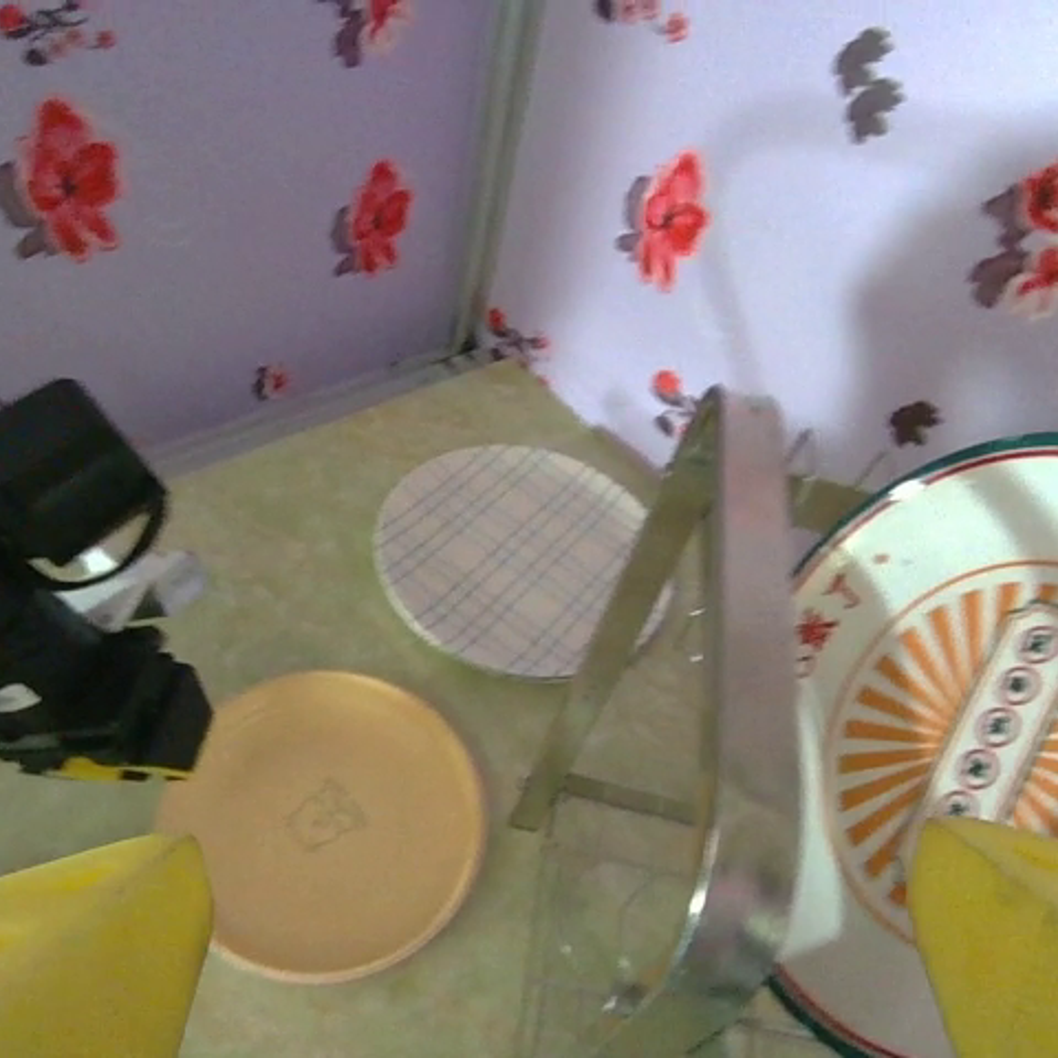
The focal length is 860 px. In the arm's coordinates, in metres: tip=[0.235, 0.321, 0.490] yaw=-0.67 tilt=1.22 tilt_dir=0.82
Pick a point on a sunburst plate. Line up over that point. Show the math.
Sunburst plate: at (1026, 686)
Spot straight below the gripper: below the picture
Gap right in the picture ~ 0.149 m
Gap up in the picture ~ 0.094 m
Picture right, in the arm's axes = (cos(yaw), sin(yaw)) = (cos(-0.67), sin(-0.67)) = (0.784, -0.621)
Picture up, in the arm's axes = (-sin(yaw), cos(yaw)) = (0.621, 0.784)
Move = gap right * picture right + gap up * picture up = 0.149 * (0.784, -0.621) + 0.094 * (0.621, 0.784) = (0.175, -0.019) m
Goal = tip + move = (0.235, 0.321) + (0.175, -0.019) = (0.410, 0.302) m
Length of the move = sqrt(0.175**2 + (-0.019)**2) = 0.176 m
Already lined up (within 0.02 m)? 0.176 >= 0.02, so no
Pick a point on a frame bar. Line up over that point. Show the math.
Frame bar: at (737, 726)
Spot straight below the gripper: below the picture
Gap right in the picture ~ 0.057 m
Gap up in the picture ~ 0.065 m
Picture right, in the arm's axes = (cos(yaw), sin(yaw)) = (cos(-0.67), sin(-0.67)) = (0.784, -0.621)
Picture up, in the arm's axes = (-sin(yaw), cos(yaw)) = (0.621, 0.784)
Move = gap right * picture right + gap up * picture up = 0.057 * (0.784, -0.621) + 0.065 * (0.621, 0.784) = (0.085, 0.016) m
Goal = tip + move = (0.235, 0.321) + (0.085, 0.016) = (0.320, 0.337) m
Length of the move = sqrt(0.085**2 + 0.016**2) = 0.086 m
Already lined up (within 0.02 m)? 0.086 >= 0.02, so no
